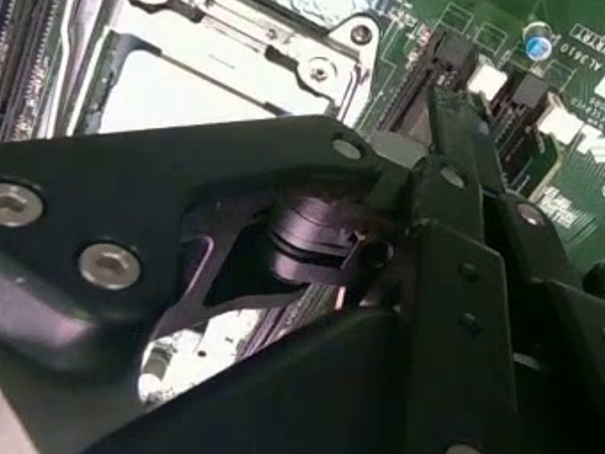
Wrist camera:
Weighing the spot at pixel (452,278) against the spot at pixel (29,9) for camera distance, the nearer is the spot at pixel (452,278).
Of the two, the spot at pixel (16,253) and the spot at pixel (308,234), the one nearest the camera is the spot at pixel (16,253).
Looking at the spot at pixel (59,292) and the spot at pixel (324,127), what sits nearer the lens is the spot at pixel (59,292).
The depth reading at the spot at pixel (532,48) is 6.4 inches.
